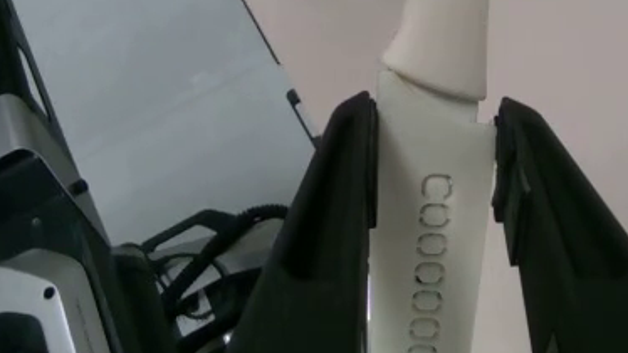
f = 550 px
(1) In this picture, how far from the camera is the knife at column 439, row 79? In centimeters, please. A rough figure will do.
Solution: 10 cm
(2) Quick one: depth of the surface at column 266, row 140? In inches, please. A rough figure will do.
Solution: 50 in
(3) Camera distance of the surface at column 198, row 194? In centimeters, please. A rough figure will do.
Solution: 130 cm
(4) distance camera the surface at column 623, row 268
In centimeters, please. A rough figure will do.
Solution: 8 cm
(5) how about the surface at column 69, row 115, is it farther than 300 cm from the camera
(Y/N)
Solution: N
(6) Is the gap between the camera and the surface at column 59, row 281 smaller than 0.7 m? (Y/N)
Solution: Y
